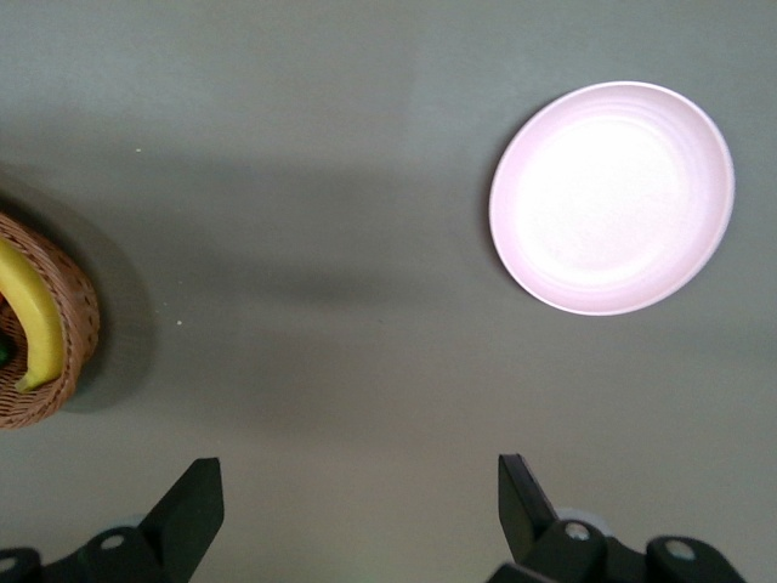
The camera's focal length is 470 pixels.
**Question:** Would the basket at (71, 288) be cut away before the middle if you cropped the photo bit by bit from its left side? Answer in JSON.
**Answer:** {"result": "yes"}

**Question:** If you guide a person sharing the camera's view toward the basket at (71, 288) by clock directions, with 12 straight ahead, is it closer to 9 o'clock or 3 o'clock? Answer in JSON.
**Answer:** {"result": "9 o'clock"}

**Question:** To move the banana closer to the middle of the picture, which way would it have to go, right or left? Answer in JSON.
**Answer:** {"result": "right"}

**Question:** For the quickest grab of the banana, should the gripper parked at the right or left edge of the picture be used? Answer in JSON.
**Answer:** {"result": "left"}

